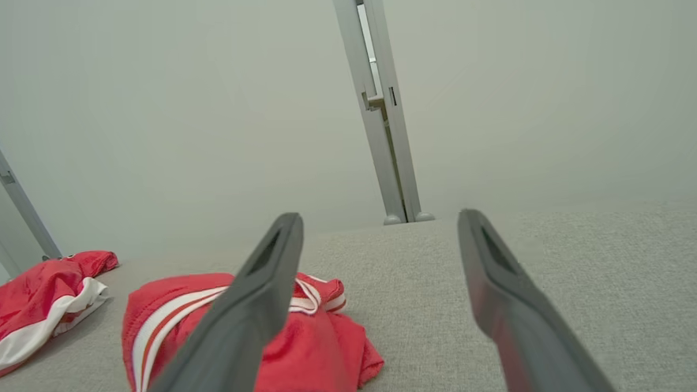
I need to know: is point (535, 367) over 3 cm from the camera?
yep
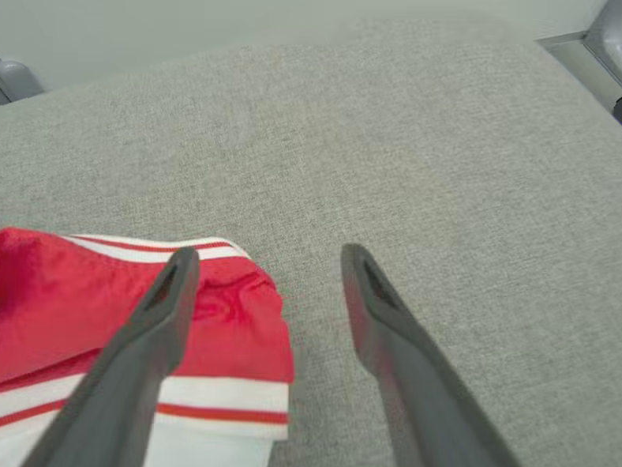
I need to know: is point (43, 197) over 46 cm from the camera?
nope
